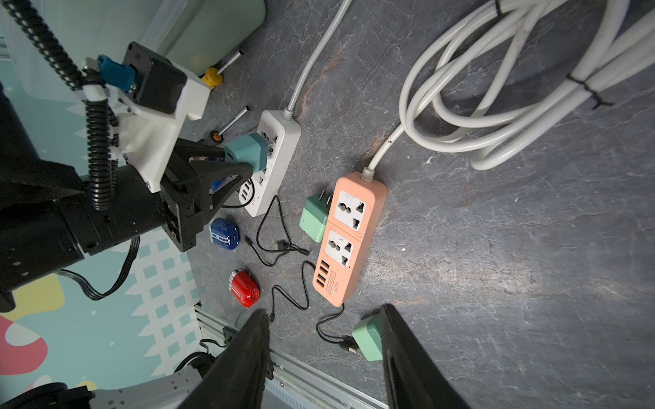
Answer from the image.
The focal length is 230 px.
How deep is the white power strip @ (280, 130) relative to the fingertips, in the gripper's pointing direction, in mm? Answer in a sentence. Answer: The remaining forward travel before the fingers are even with the white power strip @ (280, 130) is 240 mm.
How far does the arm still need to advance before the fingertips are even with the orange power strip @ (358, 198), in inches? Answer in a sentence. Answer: Along the gripper's pointing direction, the orange power strip @ (358, 198) lies ahead of the fingertips by 6.1 in.
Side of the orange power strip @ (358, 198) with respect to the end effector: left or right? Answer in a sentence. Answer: With respect to the fingers, the orange power strip @ (358, 198) is located on the right.
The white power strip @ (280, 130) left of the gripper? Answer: Yes
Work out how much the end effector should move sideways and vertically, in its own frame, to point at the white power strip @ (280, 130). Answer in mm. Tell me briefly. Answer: Move 56 mm to the left and 29 mm up.
